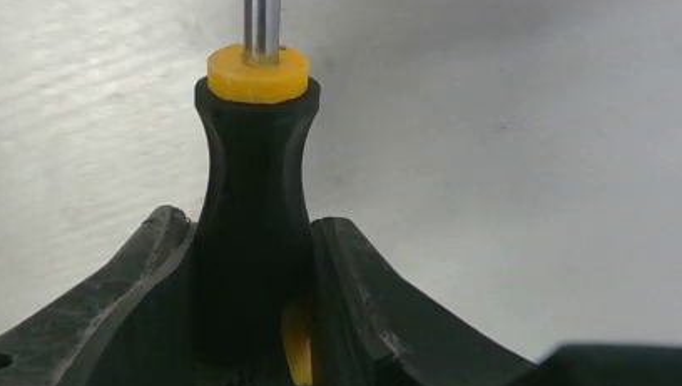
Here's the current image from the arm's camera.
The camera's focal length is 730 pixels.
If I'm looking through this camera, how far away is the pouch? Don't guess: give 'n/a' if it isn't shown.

n/a

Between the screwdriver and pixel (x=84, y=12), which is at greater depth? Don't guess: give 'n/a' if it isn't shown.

Pixel (x=84, y=12)

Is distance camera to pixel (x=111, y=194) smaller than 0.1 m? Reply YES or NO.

NO

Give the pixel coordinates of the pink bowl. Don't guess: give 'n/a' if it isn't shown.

n/a

